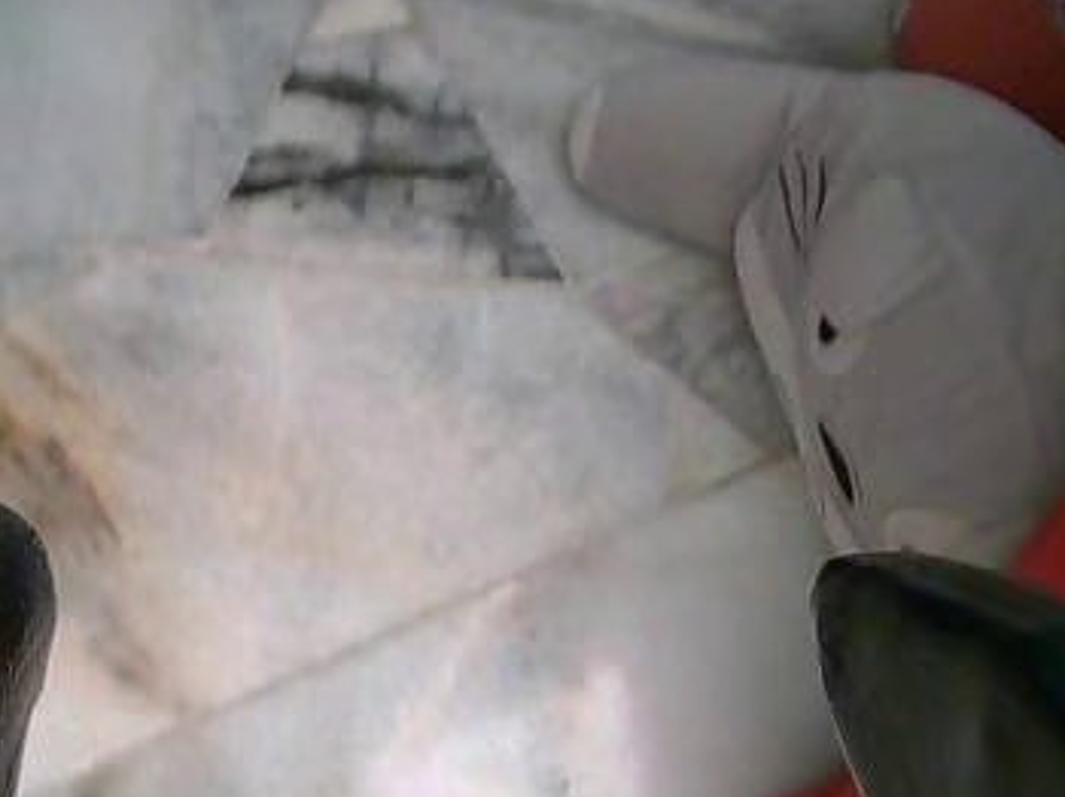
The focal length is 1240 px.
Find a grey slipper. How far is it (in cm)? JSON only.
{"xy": [920, 320], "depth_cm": 53.4}
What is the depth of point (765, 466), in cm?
70.7
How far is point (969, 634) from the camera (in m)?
0.08
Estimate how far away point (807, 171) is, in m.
0.62
